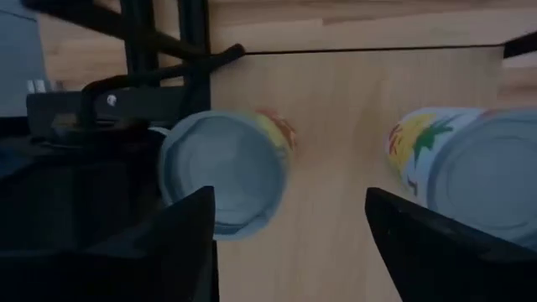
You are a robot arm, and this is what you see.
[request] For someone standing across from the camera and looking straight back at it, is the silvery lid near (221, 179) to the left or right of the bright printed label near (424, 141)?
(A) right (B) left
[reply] (A)
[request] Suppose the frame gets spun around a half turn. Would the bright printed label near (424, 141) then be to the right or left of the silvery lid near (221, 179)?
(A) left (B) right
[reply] (A)
